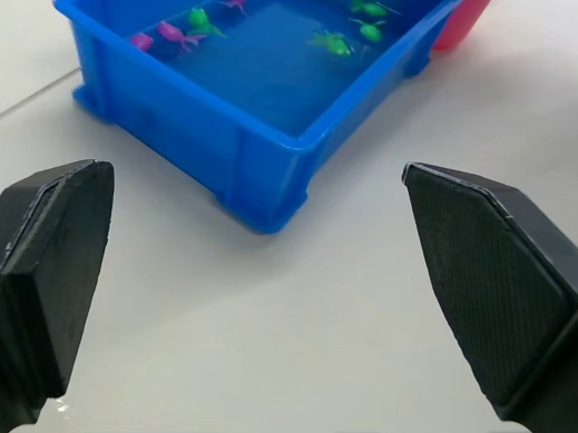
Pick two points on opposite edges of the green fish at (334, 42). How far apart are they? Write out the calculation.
Physical size ≈ 3.8 cm
Opposite edges: (315, 34), (353, 51)
Size in the image = √((353 - 315)² + (51 - 34)²) = 42 px
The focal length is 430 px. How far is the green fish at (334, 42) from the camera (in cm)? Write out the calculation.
Distance from the camera = focal length · physical size / size in the image = 430 · 3.8 / 42 = 38.9 cm
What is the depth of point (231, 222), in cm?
26.1
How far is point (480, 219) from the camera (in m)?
0.07
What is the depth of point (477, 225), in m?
0.07
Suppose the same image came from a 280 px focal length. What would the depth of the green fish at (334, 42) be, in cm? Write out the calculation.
Distance from the camera = focal length · physical size / size in the image = 280 · 3.8 / 42 = 25.3 cm
